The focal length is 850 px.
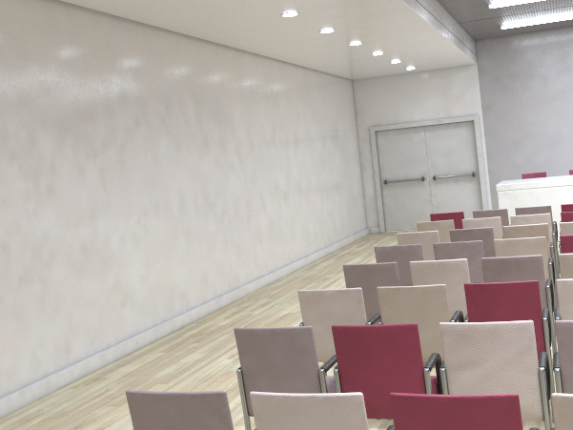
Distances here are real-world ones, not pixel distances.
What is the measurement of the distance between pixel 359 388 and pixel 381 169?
15.0 metres

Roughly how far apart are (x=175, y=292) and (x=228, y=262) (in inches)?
66.3

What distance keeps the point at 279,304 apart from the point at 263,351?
20.2 feet

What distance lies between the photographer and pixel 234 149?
1192 centimetres

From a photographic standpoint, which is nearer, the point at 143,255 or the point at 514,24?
the point at 143,255

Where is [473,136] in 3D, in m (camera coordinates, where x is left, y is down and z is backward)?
(-4.05, -1.71, -18.60)

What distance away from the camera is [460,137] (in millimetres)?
18684

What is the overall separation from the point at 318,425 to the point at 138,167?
630 centimetres

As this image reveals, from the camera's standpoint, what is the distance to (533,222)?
1008 centimetres

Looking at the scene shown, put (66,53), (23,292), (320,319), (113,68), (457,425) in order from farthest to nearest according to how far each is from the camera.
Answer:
(113,68), (66,53), (23,292), (320,319), (457,425)

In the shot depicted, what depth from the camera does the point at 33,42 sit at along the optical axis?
7401 millimetres

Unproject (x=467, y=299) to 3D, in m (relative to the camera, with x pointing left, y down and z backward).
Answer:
(-1.14, 0.53, -5.50)

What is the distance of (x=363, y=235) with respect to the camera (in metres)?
18.8

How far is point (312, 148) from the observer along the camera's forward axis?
15.7 m

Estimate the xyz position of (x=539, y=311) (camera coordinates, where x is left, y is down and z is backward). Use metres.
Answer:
(-1.56, 0.59, -5.40)

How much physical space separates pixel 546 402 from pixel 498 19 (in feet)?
40.6

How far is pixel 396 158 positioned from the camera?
19161 millimetres

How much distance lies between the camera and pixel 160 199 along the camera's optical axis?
9610 mm

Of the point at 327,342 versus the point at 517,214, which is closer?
the point at 327,342

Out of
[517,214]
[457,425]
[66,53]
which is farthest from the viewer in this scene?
[517,214]

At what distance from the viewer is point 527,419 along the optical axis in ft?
14.2

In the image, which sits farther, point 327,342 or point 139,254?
point 139,254

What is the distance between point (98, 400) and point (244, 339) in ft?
8.77
